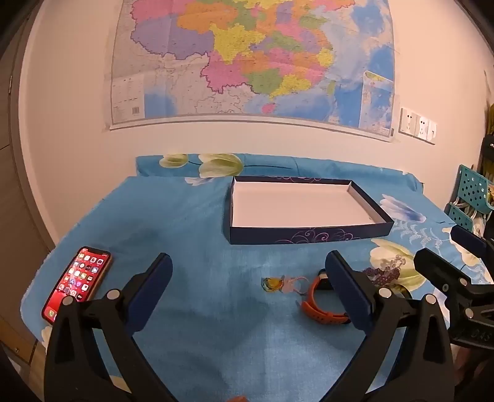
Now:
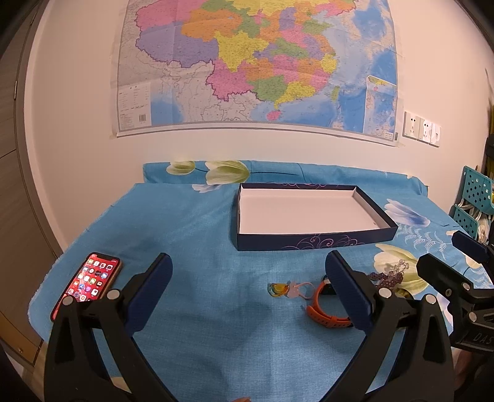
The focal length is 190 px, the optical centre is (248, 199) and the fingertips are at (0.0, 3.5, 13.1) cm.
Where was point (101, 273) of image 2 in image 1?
[92, 267]
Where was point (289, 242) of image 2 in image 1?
[283, 236]
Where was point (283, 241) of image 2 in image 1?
[277, 235]
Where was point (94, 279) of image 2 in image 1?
[85, 273]
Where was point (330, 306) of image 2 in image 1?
[326, 302]
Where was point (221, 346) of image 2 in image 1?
[214, 344]
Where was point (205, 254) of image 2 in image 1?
[196, 248]
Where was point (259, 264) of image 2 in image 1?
[251, 258]
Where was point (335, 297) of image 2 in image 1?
[331, 292]
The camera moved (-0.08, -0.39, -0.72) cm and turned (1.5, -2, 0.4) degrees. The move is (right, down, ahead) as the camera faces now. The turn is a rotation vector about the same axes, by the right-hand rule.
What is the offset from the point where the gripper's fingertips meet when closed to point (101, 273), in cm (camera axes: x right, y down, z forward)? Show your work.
Match in image 1: (92, 267)
Lens distortion: too large to triangulate
Depth by eye ~ 19.3 cm
Right of the camera ~ -20.6 cm
Down from the camera ~ 10.3 cm
Offset = (right, down, depth) - fingertips = (-20.6, 10.3, 19.3) - (0.0, 3.5, 13.1) = (-20.6, 6.8, 6.2) cm
Would the fingertips close on that exact spot? no
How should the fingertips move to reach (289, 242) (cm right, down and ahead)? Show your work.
Match in image 1: (283, 236)
Lens distortion: small
Without the rotation = (283, 236) rotated by (-1.5, 2, -0.4) degrees = (290, 241)
Shift in x = 290 - 289 = 1 px, too small to triangulate
Depth by eye ~ 27.1 cm
Right of the camera ~ 6.1 cm
Down from the camera ~ 6.3 cm
Offset = (right, down, depth) - fingertips = (6.1, 6.3, 27.1) - (0.0, 3.5, 13.1) = (6.1, 2.8, 14.0) cm
Would the fingertips close on that exact spot? no
